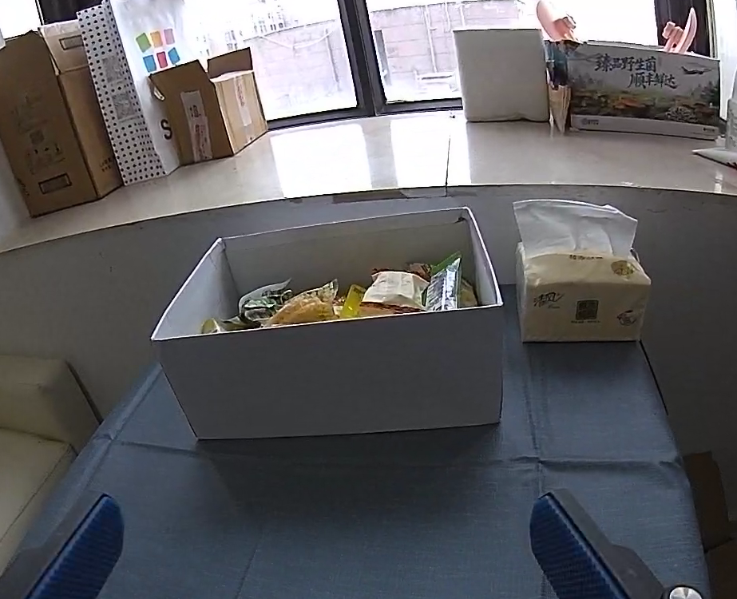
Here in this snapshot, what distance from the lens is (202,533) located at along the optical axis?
0.34 metres

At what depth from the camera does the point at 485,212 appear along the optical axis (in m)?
0.57

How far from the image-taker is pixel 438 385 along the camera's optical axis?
389 mm

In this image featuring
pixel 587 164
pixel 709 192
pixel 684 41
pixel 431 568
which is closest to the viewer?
pixel 431 568

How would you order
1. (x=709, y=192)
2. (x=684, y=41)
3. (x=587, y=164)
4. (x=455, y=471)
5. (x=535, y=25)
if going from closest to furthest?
1. (x=455, y=471)
2. (x=709, y=192)
3. (x=587, y=164)
4. (x=684, y=41)
5. (x=535, y=25)

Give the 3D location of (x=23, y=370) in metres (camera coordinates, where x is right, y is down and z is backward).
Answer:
(-0.716, 0.130, -0.833)

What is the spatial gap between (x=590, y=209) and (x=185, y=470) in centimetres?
46.3

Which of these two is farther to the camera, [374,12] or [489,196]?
[374,12]

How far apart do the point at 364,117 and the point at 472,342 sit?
84.3 centimetres

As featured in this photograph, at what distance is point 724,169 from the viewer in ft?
1.87

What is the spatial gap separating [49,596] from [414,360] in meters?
0.33

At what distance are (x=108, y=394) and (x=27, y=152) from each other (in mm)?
558

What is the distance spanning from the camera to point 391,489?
36.5 cm

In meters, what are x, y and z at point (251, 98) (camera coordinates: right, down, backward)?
(-0.249, -0.455, -1.014)

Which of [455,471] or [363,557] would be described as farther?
[455,471]

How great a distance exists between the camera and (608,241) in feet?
1.50

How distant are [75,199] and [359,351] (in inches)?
32.24

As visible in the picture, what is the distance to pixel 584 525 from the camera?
9.0cm

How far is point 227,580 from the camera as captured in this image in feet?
1.00

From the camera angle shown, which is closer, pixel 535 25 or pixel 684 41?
pixel 684 41

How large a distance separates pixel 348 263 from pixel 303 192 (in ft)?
0.45

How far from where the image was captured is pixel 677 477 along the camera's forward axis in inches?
12.69

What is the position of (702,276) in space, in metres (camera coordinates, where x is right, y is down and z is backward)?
(0.446, -0.043, -0.545)
